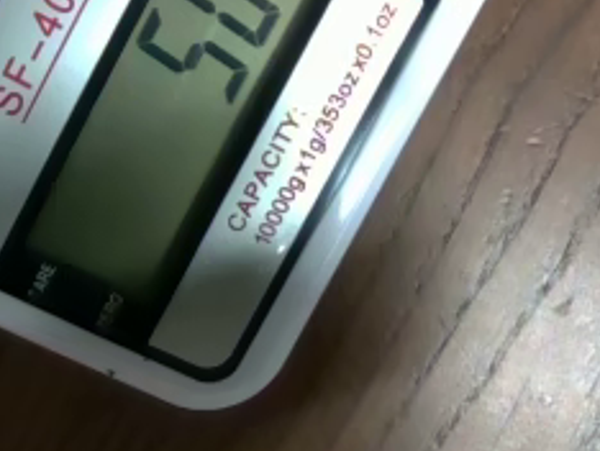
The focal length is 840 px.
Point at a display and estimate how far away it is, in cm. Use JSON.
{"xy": [221, 11], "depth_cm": 12.0}
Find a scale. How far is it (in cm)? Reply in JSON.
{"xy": [55, 65], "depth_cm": 11.7}
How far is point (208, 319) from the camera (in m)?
0.128
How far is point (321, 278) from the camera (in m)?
0.132
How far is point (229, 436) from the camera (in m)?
0.148
